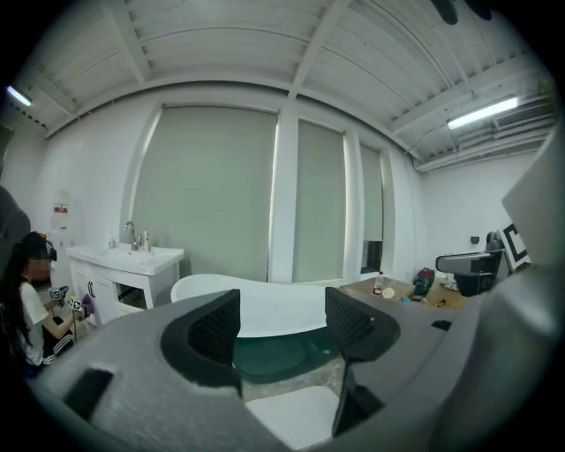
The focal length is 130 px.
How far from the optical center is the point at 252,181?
4.389 ft

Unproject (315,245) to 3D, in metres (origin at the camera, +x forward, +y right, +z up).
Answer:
(1.540, 0.400, -0.237)

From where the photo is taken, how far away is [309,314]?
102.6 centimetres

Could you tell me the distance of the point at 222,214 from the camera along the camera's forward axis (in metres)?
1.256

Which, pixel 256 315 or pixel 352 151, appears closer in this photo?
pixel 256 315

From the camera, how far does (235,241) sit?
128.5 centimetres

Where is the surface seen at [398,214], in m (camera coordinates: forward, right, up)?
(1.712, 1.848, 0.173)

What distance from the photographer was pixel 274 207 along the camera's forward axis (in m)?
1.281

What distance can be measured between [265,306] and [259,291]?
0.146 m

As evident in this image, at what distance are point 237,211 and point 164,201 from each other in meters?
0.783

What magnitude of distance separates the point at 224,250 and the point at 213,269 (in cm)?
23.5

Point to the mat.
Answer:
(297, 416)

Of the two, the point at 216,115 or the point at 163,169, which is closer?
the point at 163,169

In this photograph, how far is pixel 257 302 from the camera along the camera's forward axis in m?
1.065

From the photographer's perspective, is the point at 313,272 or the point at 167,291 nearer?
the point at 167,291

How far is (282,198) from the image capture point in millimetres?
1285

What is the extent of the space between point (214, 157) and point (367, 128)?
7.307ft

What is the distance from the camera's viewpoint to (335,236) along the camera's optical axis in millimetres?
1616
